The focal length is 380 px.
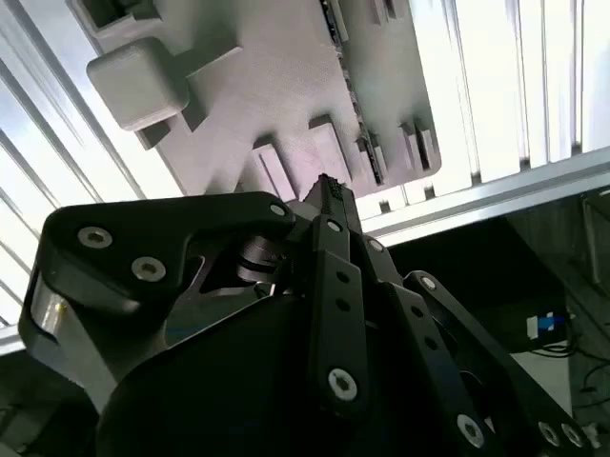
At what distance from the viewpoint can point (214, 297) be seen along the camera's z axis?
0.328 ft

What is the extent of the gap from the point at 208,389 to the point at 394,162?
0.268 metres

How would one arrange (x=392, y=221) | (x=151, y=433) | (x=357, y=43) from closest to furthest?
(x=151, y=433)
(x=357, y=43)
(x=392, y=221)

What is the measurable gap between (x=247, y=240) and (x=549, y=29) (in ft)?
0.901

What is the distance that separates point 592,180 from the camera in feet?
1.002

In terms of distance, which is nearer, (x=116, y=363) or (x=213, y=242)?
(x=116, y=363)

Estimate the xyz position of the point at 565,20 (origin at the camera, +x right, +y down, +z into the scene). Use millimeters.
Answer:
(178, -139, 254)

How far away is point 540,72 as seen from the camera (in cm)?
27.2

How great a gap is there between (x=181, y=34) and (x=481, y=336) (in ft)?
0.859

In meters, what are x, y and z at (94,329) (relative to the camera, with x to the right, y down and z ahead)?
(-0.040, 0.020, 0.072)

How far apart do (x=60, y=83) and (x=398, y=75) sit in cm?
25.4

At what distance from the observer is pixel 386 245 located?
35.4 cm

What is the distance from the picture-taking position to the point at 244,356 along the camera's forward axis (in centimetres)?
7.1

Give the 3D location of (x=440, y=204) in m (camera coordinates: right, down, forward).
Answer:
(0.121, -0.019, 0.333)

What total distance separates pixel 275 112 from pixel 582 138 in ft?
0.801

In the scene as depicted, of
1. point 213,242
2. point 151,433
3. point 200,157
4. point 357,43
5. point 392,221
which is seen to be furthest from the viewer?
point 392,221

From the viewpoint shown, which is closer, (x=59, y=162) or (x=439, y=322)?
(x=439, y=322)

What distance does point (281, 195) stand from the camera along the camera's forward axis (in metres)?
0.313

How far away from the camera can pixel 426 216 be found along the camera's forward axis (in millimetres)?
340

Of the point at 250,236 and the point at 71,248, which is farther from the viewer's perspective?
the point at 250,236

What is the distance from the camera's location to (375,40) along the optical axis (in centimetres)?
25.8

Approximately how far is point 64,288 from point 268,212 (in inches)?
2.22

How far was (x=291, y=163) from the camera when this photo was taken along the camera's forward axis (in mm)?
306
